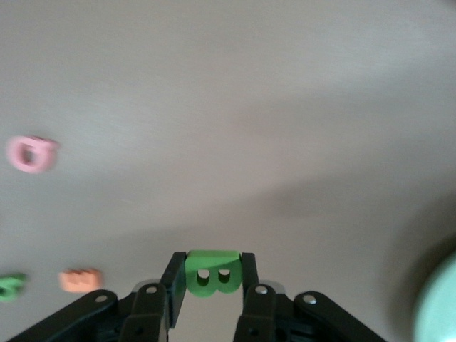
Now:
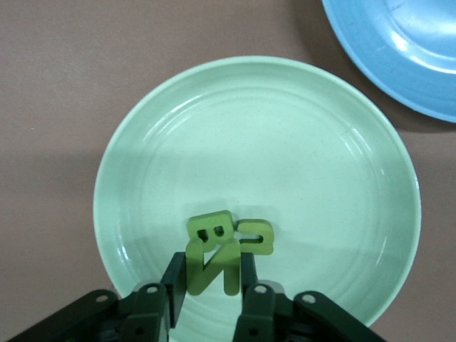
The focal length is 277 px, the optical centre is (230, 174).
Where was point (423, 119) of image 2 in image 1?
out of view
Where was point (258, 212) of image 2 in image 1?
out of view
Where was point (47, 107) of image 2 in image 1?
[344, 277]
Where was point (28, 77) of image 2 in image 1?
[329, 262]
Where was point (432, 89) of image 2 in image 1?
out of view
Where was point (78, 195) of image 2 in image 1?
[371, 327]
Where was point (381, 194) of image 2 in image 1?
out of view
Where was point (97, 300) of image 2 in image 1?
on the gripper
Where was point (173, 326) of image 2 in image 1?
on the gripper
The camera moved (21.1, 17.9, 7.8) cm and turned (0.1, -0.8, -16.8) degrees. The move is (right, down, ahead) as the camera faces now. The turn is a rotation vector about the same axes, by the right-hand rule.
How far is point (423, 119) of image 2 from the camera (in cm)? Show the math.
Same point in image 1: out of view, so can't triangulate
Depth ~ 17.3 cm
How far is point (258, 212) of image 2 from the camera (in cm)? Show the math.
Same point in image 1: out of view, so can't triangulate
Depth ~ 18.9 cm
